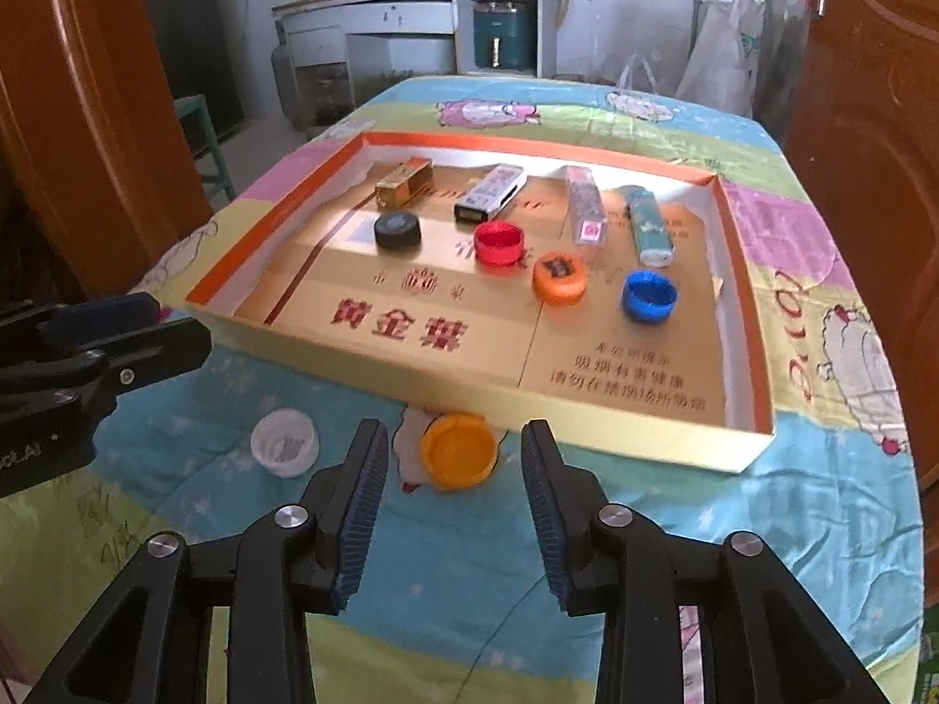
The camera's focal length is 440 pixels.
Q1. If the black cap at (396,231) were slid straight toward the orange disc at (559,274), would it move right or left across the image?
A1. Right.

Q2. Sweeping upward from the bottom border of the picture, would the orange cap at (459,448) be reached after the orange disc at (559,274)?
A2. No.

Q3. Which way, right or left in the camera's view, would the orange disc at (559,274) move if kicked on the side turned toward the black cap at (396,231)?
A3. Right.

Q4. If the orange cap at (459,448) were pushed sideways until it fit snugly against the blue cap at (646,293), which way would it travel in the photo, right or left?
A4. Right.

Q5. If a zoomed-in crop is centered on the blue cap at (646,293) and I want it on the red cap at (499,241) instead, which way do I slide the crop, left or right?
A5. Left.

